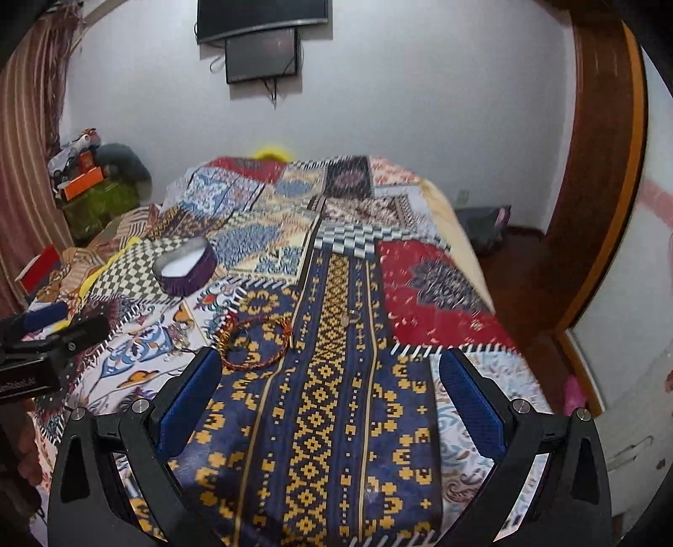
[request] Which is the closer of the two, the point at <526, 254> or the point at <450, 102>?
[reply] The point at <450, 102>
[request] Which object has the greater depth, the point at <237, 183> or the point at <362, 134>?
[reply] The point at <362, 134>
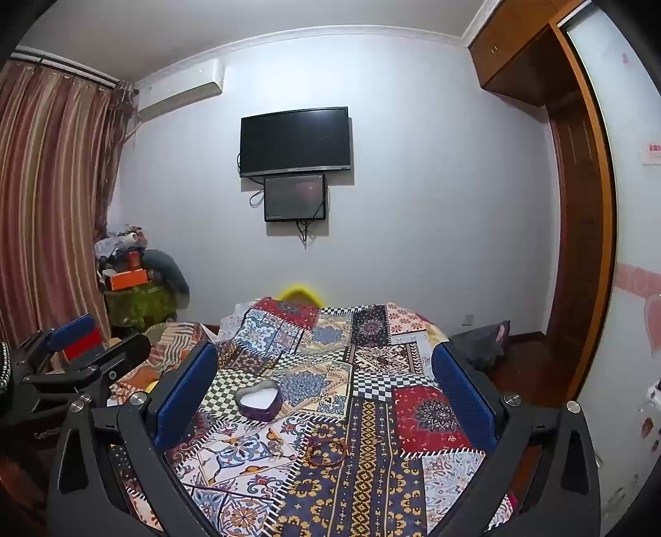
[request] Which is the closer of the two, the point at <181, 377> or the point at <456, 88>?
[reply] The point at <181, 377>
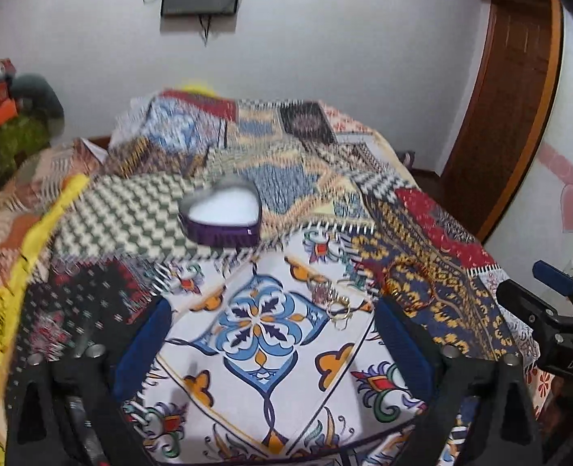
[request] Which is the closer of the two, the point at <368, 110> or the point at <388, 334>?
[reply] The point at <388, 334>
